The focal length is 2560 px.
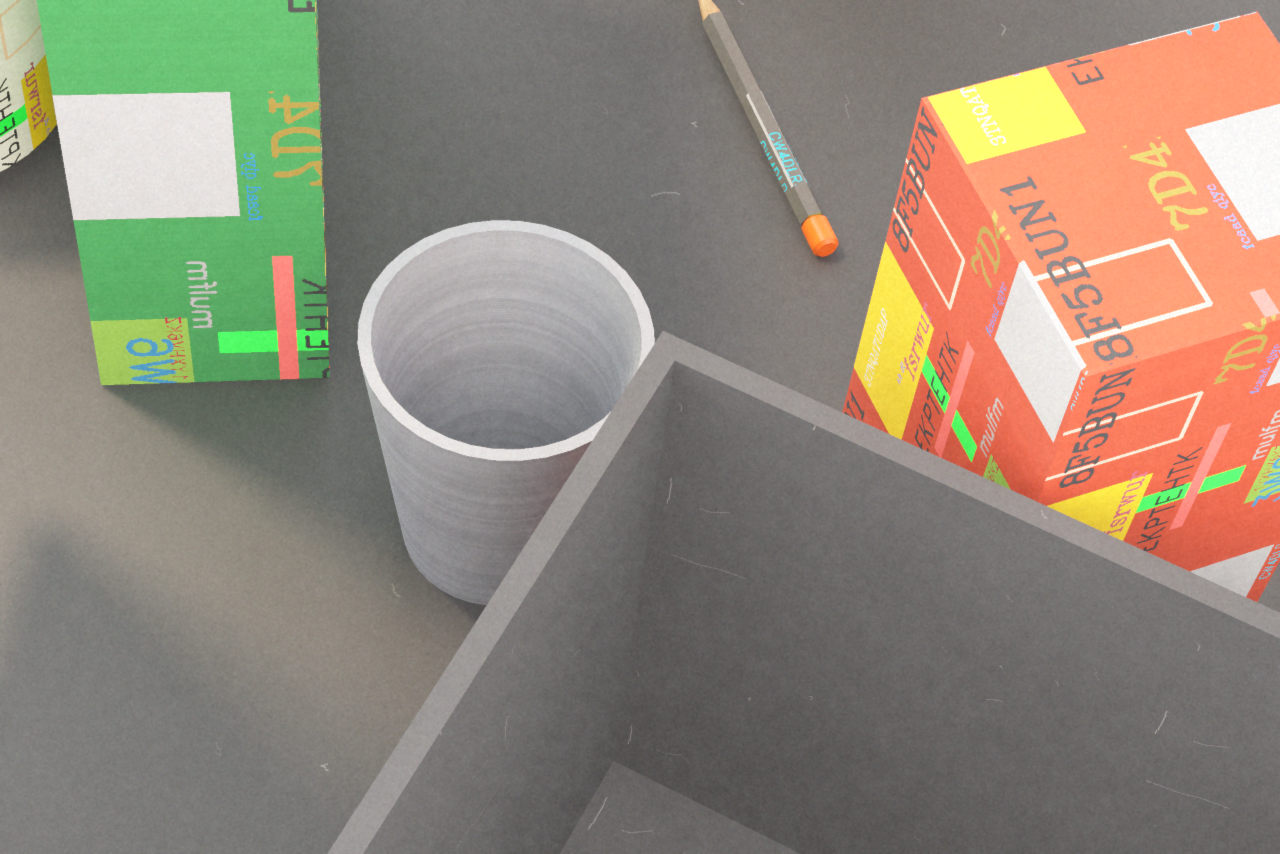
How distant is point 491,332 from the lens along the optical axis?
635 mm

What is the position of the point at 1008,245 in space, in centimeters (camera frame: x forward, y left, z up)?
(46.4, -6.7, 3.3)

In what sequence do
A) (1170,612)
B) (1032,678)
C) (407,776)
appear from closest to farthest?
(407,776), (1170,612), (1032,678)

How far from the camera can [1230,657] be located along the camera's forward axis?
0.470 metres

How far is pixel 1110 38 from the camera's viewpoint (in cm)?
77.2

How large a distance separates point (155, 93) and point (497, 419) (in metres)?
0.130

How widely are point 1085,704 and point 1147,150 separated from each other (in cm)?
11.0

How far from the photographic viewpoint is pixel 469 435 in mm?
662

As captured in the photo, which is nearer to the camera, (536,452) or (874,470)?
(874,470)

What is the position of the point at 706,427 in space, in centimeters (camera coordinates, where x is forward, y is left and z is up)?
(49.5, -1.3, 0.0)

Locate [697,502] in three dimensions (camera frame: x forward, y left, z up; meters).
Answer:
(0.516, -0.012, -0.015)

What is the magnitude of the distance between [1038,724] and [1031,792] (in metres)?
0.027

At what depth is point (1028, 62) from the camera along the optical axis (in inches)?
30.09

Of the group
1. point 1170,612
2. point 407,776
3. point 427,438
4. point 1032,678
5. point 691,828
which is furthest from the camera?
point 691,828

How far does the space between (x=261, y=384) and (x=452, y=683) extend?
0.253 m

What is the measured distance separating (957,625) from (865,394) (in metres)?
0.068

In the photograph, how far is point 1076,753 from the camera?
52.0 centimetres

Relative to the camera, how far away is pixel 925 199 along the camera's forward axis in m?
0.494

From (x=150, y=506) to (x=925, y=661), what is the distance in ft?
0.749

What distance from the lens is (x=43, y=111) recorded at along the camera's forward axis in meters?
0.703

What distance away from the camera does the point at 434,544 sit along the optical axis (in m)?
0.624

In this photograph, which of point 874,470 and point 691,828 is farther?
point 691,828
